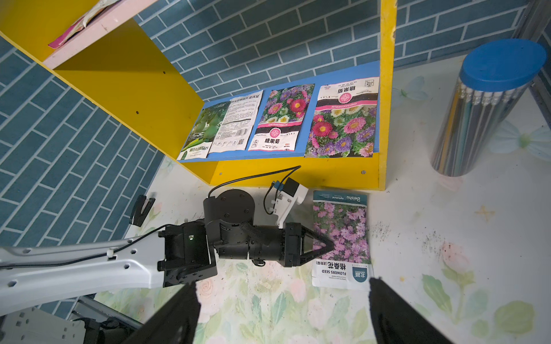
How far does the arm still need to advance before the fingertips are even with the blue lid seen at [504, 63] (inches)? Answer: ~7.4 inches.
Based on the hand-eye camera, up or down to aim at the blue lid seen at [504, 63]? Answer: Up.
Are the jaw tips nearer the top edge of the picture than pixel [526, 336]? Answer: Yes.
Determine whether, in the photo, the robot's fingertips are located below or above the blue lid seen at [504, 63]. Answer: Below.
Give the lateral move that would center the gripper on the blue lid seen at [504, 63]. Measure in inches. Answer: Right: 9.9 inches.
